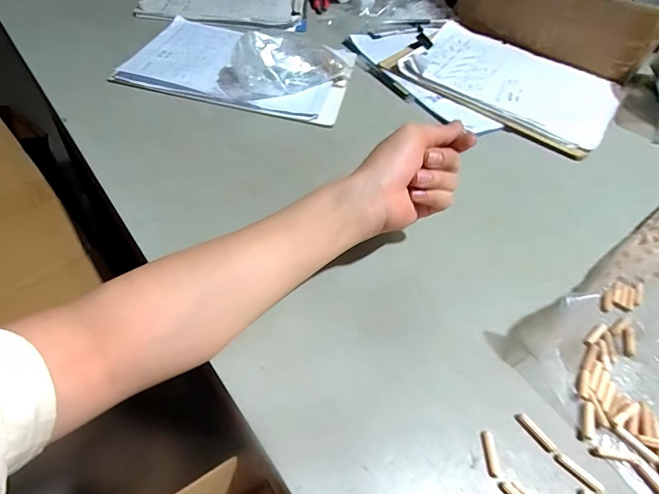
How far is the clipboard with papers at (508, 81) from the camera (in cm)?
63.7
